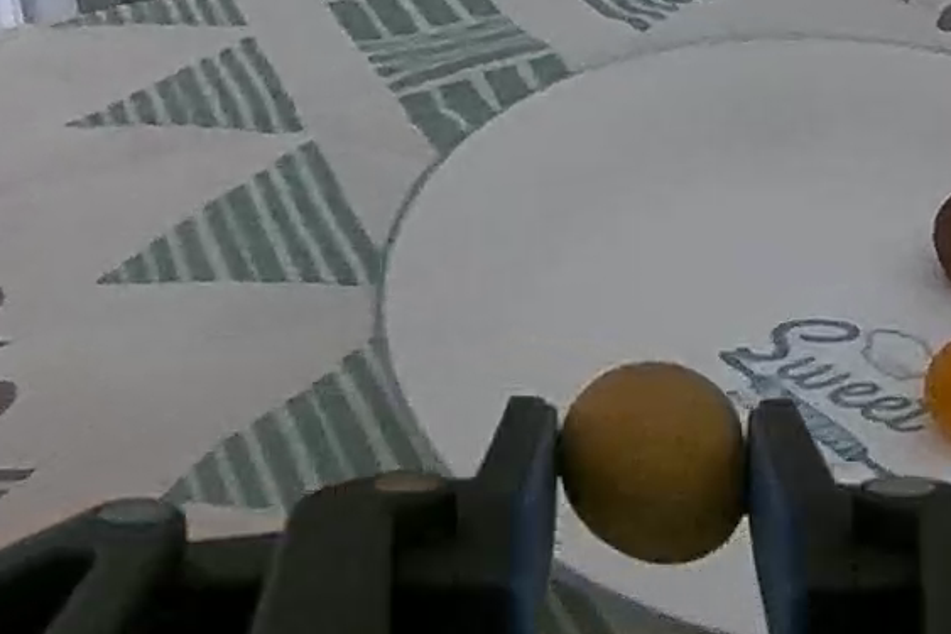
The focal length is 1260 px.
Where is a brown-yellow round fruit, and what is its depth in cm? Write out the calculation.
Location: (649, 440)
Edge pixels: (652, 362), (652, 562)
Size in pixels = 562 - 362 = 200 px
True size ~ 2.3 cm
Distance from the camera = focal length * true size / size in pixels = 1260 * 2.3 / 200 = 14.5 cm
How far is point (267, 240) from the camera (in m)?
0.323
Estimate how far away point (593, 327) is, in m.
0.286
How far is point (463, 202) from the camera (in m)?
0.288
